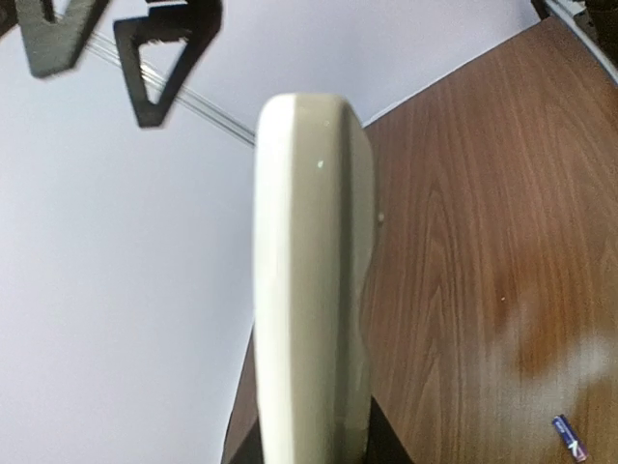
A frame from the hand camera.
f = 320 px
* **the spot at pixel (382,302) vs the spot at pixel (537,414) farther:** The spot at pixel (382,302)
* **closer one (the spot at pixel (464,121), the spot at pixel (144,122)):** The spot at pixel (144,122)
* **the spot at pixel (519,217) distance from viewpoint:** 29.4 cm
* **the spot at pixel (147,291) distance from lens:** 57.6 cm
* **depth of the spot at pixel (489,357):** 25.9 cm
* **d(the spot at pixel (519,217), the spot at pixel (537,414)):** 19.4 cm
